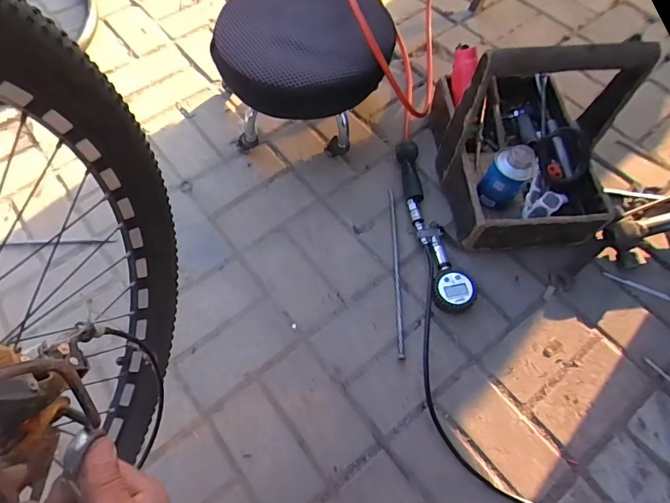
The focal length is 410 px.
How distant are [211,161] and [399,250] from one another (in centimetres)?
42.2

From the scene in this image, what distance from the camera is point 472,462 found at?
2.006ft

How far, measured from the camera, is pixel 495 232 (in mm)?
709

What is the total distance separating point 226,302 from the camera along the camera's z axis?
70.4 cm

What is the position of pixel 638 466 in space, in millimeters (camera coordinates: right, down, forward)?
(436, 311, 625)

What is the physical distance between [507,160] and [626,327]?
328 millimetres

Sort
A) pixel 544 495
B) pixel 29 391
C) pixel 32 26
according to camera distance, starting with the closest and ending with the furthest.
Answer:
pixel 29 391 → pixel 32 26 → pixel 544 495

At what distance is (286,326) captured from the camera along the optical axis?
0.694m

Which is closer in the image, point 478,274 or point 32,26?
point 32,26

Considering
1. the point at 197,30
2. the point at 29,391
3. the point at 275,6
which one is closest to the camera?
the point at 29,391

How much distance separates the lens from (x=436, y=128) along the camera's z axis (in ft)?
2.754

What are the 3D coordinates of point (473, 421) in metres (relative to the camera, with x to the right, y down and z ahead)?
(0.208, 0.257, 0.636)

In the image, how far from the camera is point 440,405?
0.640 metres

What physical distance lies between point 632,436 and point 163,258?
2.366 ft

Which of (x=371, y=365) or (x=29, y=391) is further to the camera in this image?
(x=371, y=365)

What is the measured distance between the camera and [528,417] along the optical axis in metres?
0.646

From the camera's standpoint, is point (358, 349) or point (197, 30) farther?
point (197, 30)

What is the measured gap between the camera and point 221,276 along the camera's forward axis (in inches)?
28.57

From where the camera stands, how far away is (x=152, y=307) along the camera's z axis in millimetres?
473

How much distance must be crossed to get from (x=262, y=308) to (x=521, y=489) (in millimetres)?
472

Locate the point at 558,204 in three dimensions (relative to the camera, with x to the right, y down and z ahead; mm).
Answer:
(366, -77, 702)

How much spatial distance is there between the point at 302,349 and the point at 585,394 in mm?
443

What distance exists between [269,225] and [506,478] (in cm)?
55.2
